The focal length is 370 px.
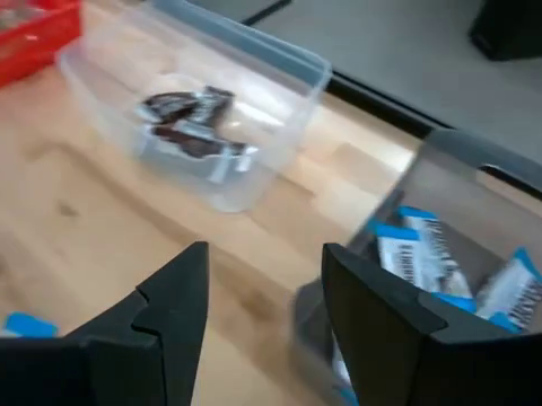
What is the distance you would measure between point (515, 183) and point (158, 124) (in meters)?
0.29

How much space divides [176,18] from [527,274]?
1.530 feet

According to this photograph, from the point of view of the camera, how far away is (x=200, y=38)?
17.67 inches

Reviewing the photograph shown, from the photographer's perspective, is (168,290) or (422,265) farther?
(422,265)

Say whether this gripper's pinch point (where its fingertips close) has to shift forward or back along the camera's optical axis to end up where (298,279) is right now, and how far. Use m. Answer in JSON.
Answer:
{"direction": "forward", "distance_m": 0.170}

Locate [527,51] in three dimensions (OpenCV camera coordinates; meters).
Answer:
(1.303, -0.774, 1.965)

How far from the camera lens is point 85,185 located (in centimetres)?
30.8

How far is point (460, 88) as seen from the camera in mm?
1828

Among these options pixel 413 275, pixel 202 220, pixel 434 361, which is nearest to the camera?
pixel 434 361

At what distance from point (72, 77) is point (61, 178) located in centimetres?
13.4

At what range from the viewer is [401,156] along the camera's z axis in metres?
0.36

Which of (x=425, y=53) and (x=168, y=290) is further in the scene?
(x=425, y=53)

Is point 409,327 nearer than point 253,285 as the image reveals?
Yes

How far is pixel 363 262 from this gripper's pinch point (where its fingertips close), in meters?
0.03

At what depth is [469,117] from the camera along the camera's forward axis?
1.72 meters

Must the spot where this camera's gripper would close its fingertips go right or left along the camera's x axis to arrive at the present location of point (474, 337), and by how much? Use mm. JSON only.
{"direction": "right", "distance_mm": 30}

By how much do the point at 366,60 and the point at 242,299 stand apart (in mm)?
1892

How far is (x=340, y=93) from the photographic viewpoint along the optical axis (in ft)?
1.31

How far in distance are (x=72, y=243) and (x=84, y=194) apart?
0.155ft

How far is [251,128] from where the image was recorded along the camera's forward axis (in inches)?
14.44

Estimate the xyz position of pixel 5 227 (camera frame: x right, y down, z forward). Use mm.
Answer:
(-214, 20, 277)

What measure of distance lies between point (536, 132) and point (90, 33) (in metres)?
1.88

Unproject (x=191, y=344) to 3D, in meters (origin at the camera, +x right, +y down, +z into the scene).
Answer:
(-0.018, 0.032, 0.081)

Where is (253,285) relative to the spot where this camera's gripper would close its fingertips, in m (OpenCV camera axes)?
(-0.015, 0.043, 0.163)

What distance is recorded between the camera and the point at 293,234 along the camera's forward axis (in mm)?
302

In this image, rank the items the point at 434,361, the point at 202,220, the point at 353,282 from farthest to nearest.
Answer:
1. the point at 202,220
2. the point at 353,282
3. the point at 434,361

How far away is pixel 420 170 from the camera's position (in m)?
0.28
